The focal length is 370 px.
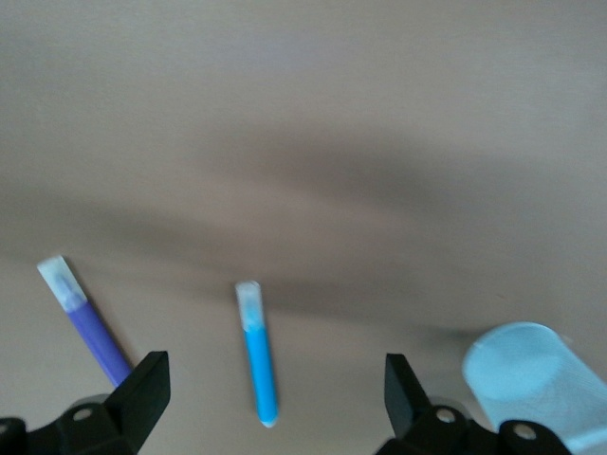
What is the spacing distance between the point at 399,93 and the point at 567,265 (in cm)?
18.3

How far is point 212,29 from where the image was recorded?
0.648ft

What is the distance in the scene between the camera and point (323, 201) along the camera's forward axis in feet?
0.786

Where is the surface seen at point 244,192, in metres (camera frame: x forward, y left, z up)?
(0.235, 0.039, 0.023)

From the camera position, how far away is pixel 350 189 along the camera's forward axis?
0.237m

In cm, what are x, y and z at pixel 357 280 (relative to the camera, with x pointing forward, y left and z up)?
(26.4, -3.7, -3.7)

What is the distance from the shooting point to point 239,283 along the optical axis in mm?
261

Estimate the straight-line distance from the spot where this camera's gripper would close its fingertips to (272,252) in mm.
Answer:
99

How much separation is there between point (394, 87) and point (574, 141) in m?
0.124

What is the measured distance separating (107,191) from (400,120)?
0.614ft

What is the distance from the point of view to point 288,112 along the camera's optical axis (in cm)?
21.6

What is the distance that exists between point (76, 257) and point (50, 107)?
0.097 meters

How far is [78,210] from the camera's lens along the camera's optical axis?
23.4 centimetres

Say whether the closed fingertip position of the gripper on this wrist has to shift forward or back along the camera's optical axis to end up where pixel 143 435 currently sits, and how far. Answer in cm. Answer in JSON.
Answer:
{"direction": "back", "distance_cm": 3.9}

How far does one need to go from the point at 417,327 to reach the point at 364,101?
174 mm

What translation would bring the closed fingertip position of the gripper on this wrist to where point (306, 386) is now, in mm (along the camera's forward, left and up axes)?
(139, -12, -70)

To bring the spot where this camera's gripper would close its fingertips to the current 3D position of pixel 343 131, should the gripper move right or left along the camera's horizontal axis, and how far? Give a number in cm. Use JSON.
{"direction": "right", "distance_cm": 3.4}

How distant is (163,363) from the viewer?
0.475ft

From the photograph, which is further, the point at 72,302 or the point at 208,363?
the point at 208,363

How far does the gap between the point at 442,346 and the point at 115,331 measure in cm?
25.3

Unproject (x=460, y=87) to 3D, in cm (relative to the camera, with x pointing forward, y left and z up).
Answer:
(21.6, -9.1, 8.4)

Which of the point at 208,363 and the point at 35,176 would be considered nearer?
the point at 35,176

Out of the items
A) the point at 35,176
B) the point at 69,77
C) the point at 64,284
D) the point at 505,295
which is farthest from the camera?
the point at 505,295

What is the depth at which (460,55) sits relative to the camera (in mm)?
209

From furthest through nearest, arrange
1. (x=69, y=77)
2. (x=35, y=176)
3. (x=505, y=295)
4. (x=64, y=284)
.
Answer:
(x=505, y=295) > (x=64, y=284) > (x=35, y=176) > (x=69, y=77)

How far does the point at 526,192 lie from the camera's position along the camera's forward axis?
9.61 inches

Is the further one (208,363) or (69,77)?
(208,363)
